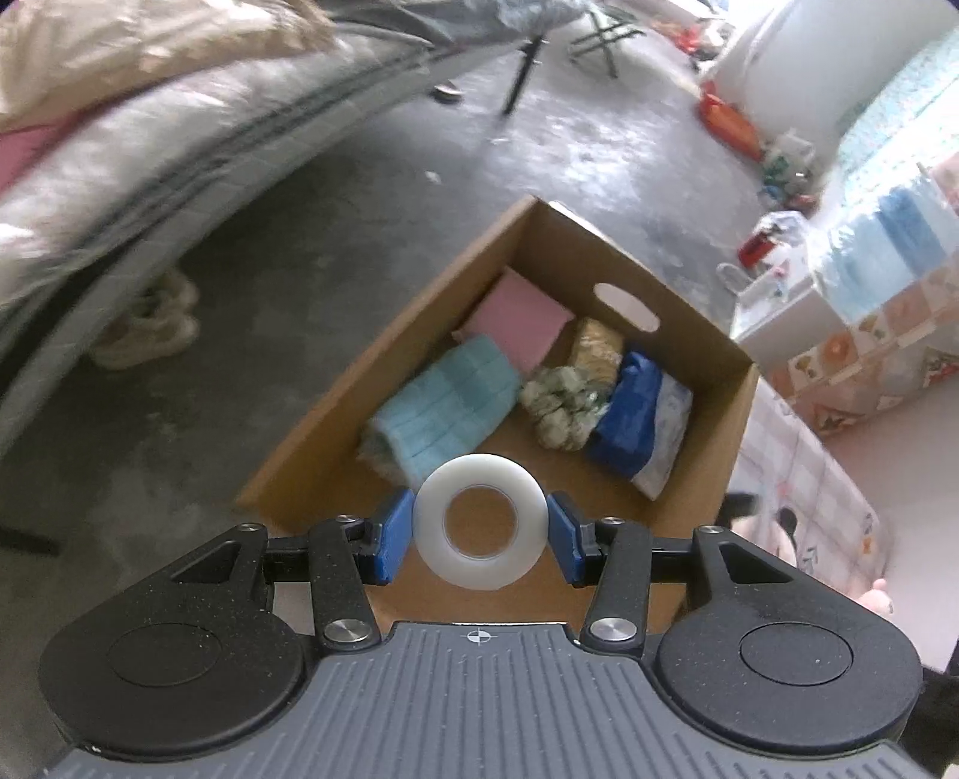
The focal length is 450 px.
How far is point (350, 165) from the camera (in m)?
0.998
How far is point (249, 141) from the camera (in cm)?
42.5
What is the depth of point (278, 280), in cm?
83.8
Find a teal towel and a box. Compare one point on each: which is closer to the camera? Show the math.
Teal towel: pixel (437, 420), depth ≈ 37.3 cm
Box: pixel (314, 477), depth ≈ 31.4 cm
Compare the depths: 31.4 < 37.3
Answer: box
